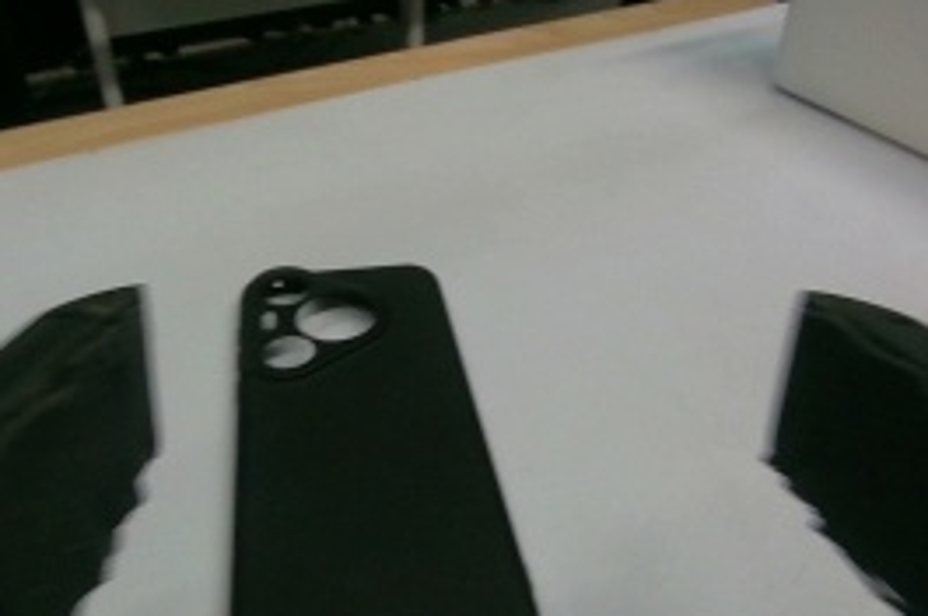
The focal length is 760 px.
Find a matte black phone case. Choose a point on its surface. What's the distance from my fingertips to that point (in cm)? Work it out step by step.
Where the fingertips would meet: pixel (460, 356), depth ≈ 11.4 cm
Matte black phone case: pixel (383, 596), depth ≈ 19.4 cm
Ahead = object depth − fingertip depth = 19.4 − 11.4 = 8.0 cm
Right of the fingertips ≈ -1.3 cm
Down from the fingertips ≈ 6.7 cm
Straight-line distance = √(ahead² + right² + down²) = √(8.0² + (-1.3)² + 6.7²) = 10.5 cm
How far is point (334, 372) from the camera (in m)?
0.257
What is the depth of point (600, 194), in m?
0.369
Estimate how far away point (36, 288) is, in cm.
31.0
